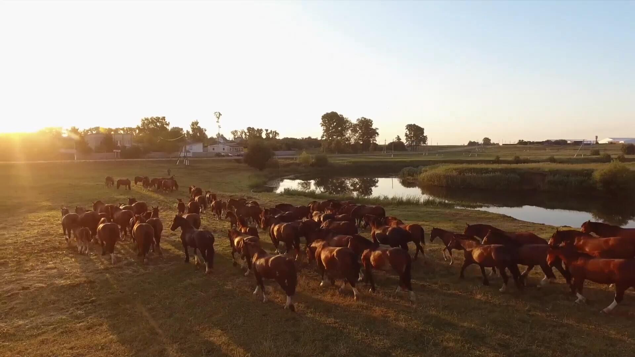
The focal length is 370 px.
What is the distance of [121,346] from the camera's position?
6488 mm

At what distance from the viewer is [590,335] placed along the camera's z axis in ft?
21.6

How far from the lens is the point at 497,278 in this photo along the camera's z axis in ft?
31.4

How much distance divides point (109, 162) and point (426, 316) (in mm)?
52554

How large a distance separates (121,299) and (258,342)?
160 inches

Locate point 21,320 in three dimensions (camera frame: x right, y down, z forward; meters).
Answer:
(-6.01, 2.90, 7.45)

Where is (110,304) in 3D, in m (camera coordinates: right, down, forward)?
(-4.68, 2.85, 8.27)

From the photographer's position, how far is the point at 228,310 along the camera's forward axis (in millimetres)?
7828

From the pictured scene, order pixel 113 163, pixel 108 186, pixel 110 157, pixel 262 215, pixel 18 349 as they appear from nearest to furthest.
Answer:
pixel 18 349 < pixel 262 215 < pixel 108 186 < pixel 113 163 < pixel 110 157

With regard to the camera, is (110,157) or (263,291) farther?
(110,157)

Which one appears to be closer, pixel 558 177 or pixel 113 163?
pixel 558 177

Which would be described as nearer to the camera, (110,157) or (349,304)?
(349,304)

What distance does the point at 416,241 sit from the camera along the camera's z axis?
11.2 metres

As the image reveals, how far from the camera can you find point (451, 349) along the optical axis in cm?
620

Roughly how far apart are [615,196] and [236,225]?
1353 inches

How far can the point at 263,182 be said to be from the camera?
45.7 m

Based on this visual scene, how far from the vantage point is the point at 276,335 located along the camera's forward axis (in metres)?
6.77

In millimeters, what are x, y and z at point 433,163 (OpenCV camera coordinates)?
(20455, -2648, 64438)

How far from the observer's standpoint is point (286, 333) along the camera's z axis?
269 inches

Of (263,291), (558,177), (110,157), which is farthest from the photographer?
(110,157)

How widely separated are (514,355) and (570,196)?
113ft

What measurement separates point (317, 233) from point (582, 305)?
262 inches

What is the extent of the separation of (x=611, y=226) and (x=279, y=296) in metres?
9.88
